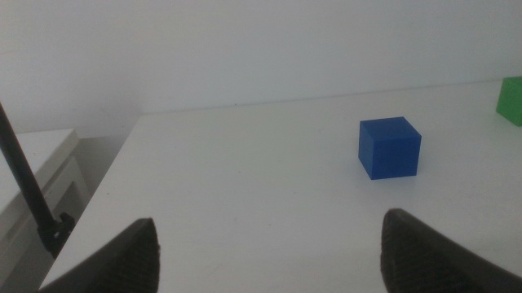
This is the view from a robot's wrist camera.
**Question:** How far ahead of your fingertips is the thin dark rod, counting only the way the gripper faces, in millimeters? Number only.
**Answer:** 278

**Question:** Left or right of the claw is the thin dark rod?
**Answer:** left

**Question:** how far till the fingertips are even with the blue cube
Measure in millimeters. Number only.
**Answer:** 259

